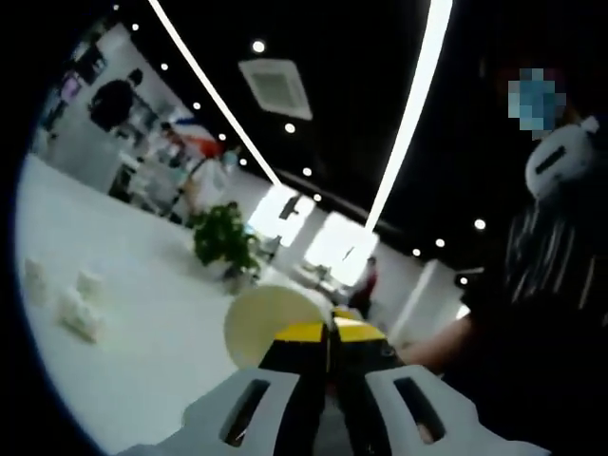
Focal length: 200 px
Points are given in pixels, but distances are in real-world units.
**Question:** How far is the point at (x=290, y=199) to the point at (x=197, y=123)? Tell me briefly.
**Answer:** approx 399 cm

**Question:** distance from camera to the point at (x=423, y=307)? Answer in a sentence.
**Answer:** Its depth is about 417 cm.

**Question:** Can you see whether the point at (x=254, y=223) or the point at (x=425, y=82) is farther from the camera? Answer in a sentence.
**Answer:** The point at (x=254, y=223) is the farther one.

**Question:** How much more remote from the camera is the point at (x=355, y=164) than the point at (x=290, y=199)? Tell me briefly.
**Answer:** 100 cm behind.

